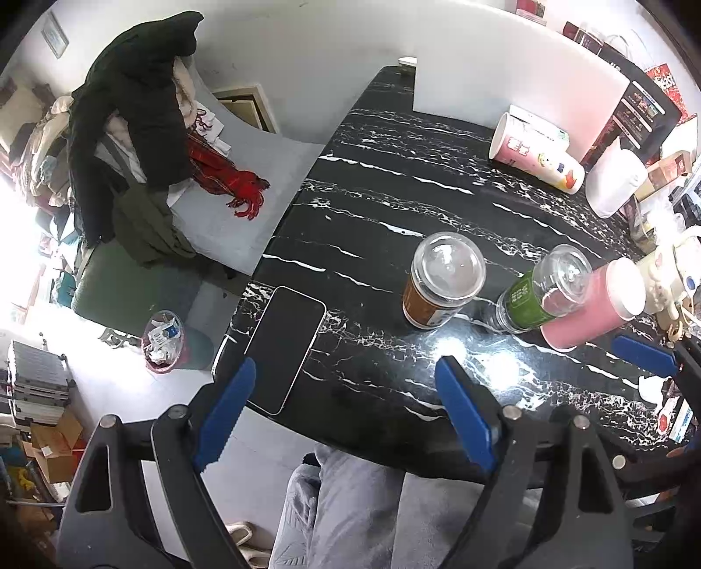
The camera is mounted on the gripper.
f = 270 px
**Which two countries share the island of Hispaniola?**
Haiti and the Dominican Republic share the island of Hispaniola.

**is the black phone at pixel [287, 346] closer than 9 inches to the camera**
No.

**camera to the green label at pixel [527, 303] distance pls
Roughly is fine.**
9 inches or so.

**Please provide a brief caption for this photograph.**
Cluttered room with a dark marble-patterned table

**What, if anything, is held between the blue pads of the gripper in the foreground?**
The gripper does not appear to be holding anything.

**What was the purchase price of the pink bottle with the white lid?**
Cannot be determined from the photo

**How far away does the black marble table at pixel [394, 184] sit from the point where this was shot? Roughly is fine.**
15 inches, roughly.

**Camera distance of the pink printed paper cup at pixel [535, 153]? Roughly is fine.**
Somewhere near 12 inches.

